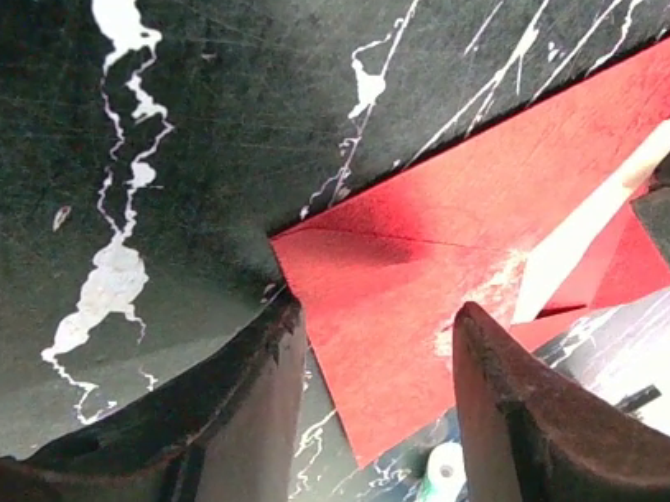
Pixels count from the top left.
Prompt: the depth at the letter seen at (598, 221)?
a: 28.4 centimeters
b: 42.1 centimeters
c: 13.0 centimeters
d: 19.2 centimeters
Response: d

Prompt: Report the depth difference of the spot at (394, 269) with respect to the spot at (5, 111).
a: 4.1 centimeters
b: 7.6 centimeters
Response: b

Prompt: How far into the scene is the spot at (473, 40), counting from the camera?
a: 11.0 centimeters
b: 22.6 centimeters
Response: a

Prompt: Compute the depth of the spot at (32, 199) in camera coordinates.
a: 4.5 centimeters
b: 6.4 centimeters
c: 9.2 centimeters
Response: c

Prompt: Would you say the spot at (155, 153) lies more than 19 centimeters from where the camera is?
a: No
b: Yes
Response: a

